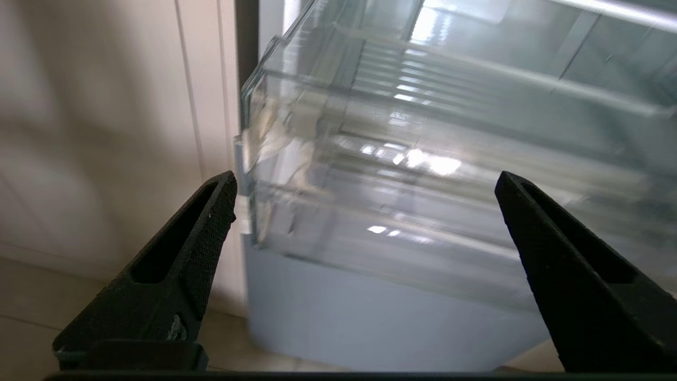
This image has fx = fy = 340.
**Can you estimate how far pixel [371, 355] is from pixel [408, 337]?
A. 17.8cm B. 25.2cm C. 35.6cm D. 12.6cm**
A

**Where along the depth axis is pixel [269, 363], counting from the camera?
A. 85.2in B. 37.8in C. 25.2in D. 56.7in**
B

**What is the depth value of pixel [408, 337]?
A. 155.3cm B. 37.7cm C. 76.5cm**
C

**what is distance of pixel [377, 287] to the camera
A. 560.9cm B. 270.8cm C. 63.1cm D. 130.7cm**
C

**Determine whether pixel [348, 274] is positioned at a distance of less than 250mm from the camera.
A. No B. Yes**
A

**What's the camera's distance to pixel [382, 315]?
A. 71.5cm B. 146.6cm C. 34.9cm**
A

